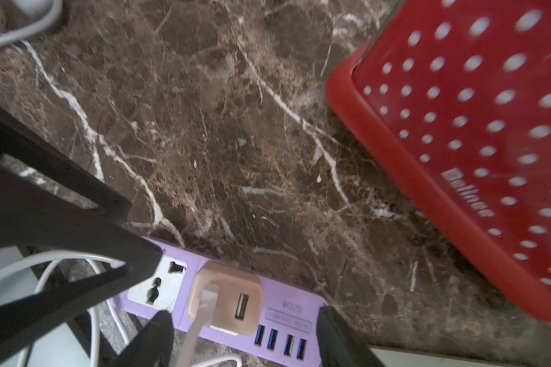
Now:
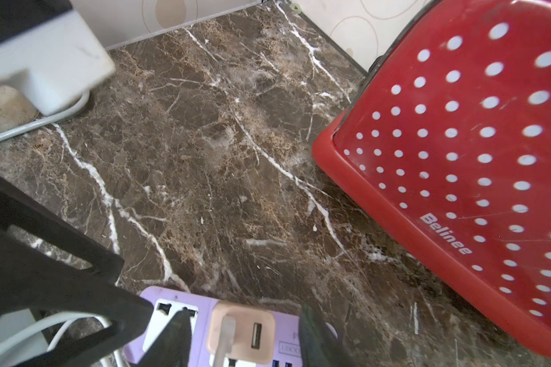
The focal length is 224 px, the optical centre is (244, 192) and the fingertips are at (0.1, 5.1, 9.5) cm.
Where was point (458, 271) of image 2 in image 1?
[471, 234]
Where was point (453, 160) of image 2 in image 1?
[506, 102]
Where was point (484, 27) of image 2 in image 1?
out of view
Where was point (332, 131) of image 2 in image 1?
[352, 65]
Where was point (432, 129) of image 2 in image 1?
[486, 60]
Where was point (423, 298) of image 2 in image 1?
[426, 257]
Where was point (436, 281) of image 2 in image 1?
[443, 241]
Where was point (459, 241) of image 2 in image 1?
[482, 202]
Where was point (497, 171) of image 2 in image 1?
out of view
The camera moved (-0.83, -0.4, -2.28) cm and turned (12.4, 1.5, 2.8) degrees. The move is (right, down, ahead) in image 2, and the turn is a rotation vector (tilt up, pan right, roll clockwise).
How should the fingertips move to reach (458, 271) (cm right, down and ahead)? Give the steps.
In image 1: (471, 234)
Lens distortion: small
Without the rotation = (471, 234) rotated by (-12.4, -1.5, -2.8) degrees = (476, 273)
Disparity in x = 476 - 458 = 18 px
Pixels from centre = 476 - 244 = 232 px
Depth = (focal length · move right - pixels from centre · move ahead) / disparity = (224 · (-0.83) - 232 · (-2.28)) / 18 = (-185.92 - (-528.96)) / 18 = 343.04 / 18 = 19.1 cm
Right of the camera ≈ 18.3 cm
Down from the camera ≈ 6.3 cm
From the fingertips = (right, down, depth) - fingertips = (18.3, 6.3, 19.1) - (0.1, 5.1, 9.5) = (18.2, 1.2, 9.6) cm
Would the fingertips close on that exact spot? no
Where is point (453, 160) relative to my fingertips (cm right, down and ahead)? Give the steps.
In image 1: (506, 102)
Lens distortion: small
Without the rotation = (506, 102) rotated by (-12.4, -1.5, -2.8) degrees = (474, 145)
Disparity in x = 474 - 453 = 21 px
Pixels from centre = 474 - 244 = 230 px
Depth = (focal length · move right - pixels from centre · move ahead) / disparity = (224 · (-0.83) - 230 · (-2.28)) / 21 = (-185.92 - (-524.4)) / 21 = 338.48 / 21 = 16.1 cm
Right of the camera ≈ 15.0 cm
Down from the camera ≈ -2.1 cm
From the fingertips = (right, down, depth) - fingertips = (15.0, -2.1, 16.1) - (0.1, 5.1, 9.5) = (14.9, -7.2, 6.6) cm
Would the fingertips close on that exact spot? no
